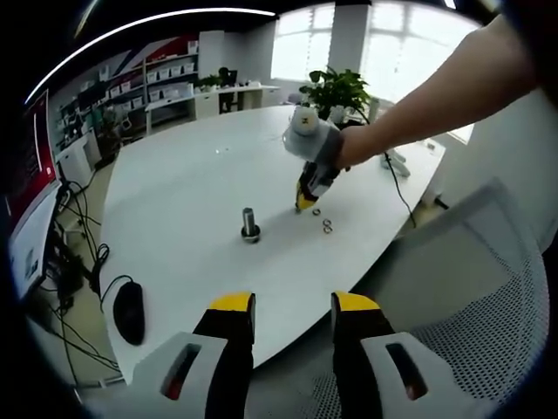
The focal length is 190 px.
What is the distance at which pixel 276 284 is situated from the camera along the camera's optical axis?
10.95 inches

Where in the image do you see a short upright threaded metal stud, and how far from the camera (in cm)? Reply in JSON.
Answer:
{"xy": [249, 223], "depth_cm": 30.9}

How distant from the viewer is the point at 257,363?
183mm

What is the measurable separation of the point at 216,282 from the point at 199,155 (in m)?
0.487

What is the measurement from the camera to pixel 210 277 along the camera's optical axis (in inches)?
10.73

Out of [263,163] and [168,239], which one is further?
[263,163]

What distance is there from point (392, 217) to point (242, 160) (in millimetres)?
473

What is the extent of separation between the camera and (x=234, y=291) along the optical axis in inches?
10.30

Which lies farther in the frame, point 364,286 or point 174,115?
point 174,115

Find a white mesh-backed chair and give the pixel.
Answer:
(488, 298)

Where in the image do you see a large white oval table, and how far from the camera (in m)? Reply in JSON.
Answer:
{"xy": [192, 188], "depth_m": 0.440}

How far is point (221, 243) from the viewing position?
0.325 m

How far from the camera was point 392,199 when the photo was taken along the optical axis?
0.479 m

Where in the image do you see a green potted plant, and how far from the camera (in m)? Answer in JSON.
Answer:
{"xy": [336, 87], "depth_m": 0.839}

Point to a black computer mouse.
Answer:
(129, 312)

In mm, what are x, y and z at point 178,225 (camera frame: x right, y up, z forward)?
(-241, -28, 344)

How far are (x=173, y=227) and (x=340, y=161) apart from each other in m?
0.355

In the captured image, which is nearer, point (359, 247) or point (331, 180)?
point (331, 180)

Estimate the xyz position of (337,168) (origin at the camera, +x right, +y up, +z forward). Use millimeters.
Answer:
(77, 71, 285)

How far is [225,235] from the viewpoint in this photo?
34.0cm

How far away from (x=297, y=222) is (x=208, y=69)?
5627mm

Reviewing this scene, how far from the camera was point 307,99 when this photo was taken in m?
0.893
